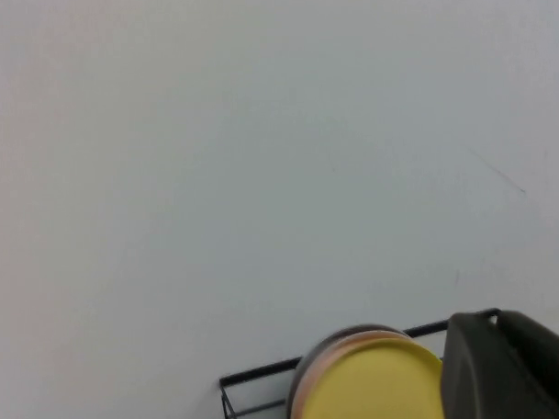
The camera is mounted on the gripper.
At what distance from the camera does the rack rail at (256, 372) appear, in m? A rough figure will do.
0.73
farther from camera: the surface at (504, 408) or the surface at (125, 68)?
surface at (125, 68)
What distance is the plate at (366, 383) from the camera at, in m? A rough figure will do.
0.65
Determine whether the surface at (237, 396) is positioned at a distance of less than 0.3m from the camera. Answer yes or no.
No
